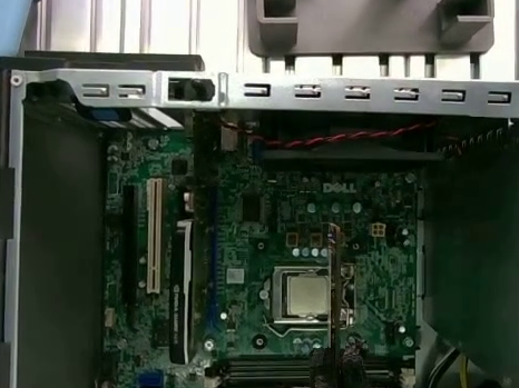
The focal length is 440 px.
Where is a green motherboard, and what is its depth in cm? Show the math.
Location: (258, 279)
Edges: (105, 283), (415, 291)
Span in the image = sqrt((415 - 105)^2 + (291 - 283)^2) = 310 px
True span: about 24.2 cm
Depth = focal length * true span / span in the image = 440 * 24.2 / 310 = 34.3 cm
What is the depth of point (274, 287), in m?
0.34
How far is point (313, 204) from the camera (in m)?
0.35
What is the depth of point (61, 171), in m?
0.28
